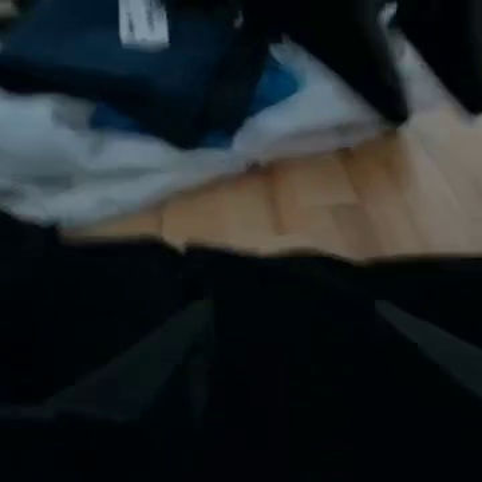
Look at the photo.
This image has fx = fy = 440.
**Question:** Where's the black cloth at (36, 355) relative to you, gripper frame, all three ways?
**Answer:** Left: 4.3 inches, down: 2.6 inches and forward: 3.1 inches.

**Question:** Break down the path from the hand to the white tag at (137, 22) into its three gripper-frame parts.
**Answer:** Left: 3.6 inches, up: 3.7 inches and forward: 10.1 inches.

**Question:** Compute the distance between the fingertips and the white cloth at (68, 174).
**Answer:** 8.5 inches.

